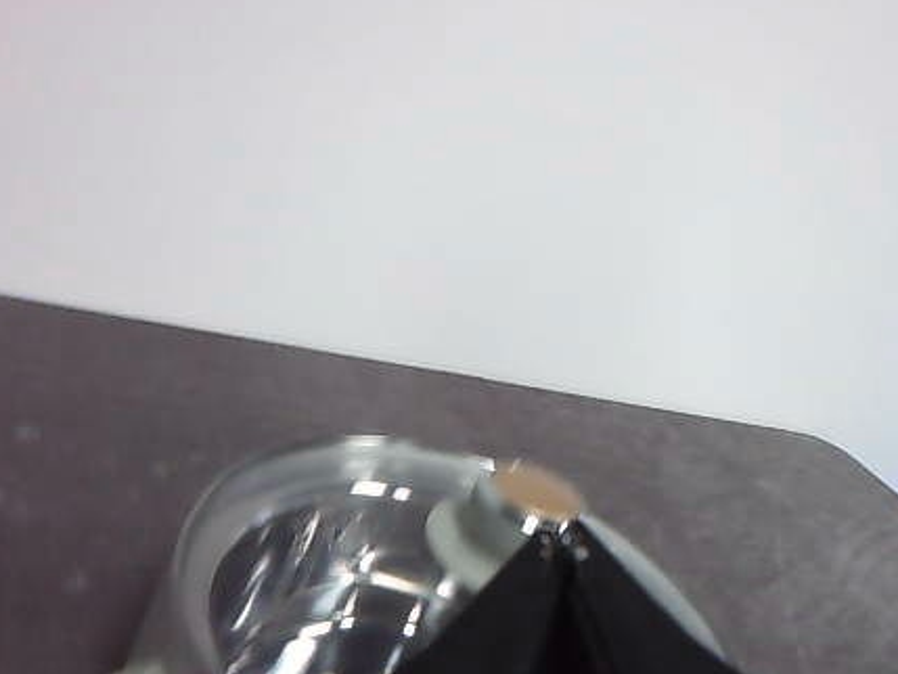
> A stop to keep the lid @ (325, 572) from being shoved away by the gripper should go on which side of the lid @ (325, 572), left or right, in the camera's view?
Left.
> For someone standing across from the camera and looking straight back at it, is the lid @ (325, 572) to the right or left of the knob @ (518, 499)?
Right.
